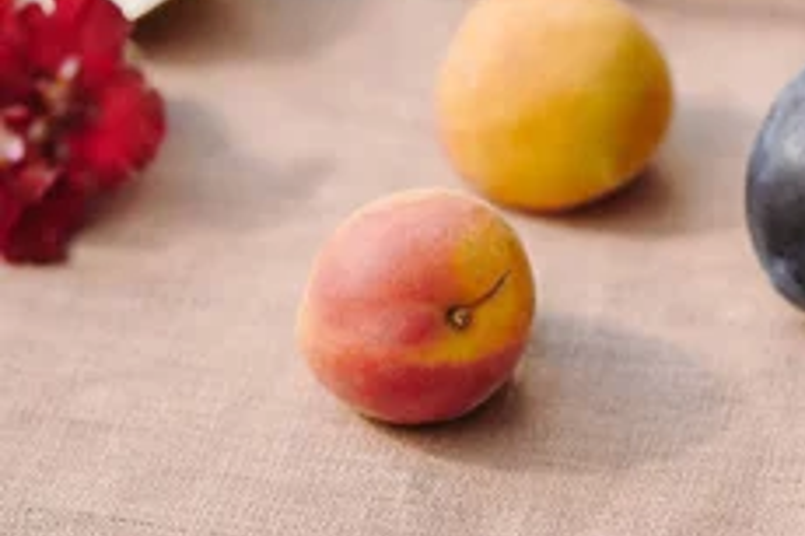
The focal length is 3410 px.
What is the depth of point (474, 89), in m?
0.544
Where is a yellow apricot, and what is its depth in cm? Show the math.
Pixel: (551, 96)
Edges: (442, 134), (663, 57)
Apparent size = sqrt((663 - 442)^2 + (134 - 57)^2) = 234 px
Physical size ≈ 3.7 cm
Depth = focal length * physical size / apparent size = 3410 * 3.7 / 234 = 53.9 cm
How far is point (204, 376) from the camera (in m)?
0.519
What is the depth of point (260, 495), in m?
0.499
